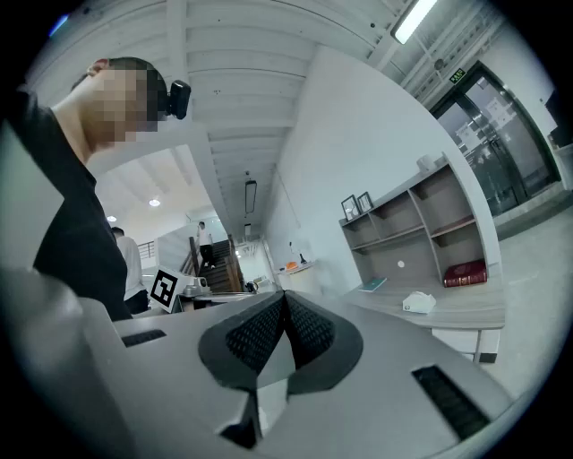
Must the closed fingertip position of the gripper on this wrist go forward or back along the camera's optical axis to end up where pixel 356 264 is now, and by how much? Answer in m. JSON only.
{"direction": "forward", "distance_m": 0.931}

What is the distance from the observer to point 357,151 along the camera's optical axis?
3.013ft

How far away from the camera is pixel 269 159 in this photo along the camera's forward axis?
240.1 centimetres

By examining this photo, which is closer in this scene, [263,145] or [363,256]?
[363,256]

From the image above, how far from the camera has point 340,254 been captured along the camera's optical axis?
4.634ft

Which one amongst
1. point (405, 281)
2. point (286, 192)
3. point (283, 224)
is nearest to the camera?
point (405, 281)

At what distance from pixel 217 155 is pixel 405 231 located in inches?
98.88

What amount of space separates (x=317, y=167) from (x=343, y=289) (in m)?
1.465

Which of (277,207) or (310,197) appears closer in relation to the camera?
(310,197)

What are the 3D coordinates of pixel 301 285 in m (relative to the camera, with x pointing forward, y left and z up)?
(1.448, -0.163, -0.672)

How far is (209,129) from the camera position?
1.275 metres

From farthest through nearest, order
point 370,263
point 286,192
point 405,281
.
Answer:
point 286,192 → point 370,263 → point 405,281

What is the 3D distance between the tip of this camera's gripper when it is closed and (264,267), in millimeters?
4869

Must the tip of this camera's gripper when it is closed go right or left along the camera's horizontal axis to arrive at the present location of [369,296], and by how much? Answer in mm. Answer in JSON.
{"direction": "right", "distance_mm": 580}

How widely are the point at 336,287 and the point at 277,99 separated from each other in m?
2.521

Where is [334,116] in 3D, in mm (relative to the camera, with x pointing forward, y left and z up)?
(1006, -436, 999)

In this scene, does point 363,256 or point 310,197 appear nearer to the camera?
point 363,256

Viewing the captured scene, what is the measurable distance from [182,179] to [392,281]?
4079mm

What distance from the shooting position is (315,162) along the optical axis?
1466 mm

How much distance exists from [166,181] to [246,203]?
2.079 meters

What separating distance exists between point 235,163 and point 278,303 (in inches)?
102.65

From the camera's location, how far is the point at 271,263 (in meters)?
4.698

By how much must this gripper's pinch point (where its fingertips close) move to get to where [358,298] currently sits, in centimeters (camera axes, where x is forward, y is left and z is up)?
(72.9, -52.0, -46.3)

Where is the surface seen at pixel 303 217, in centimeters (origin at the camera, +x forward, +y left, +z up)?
(205.7, -24.9, 13.2)

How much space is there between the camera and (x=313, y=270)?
60.95 inches

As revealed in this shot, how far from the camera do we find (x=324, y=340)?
0.066 m

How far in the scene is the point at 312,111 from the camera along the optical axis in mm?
1244
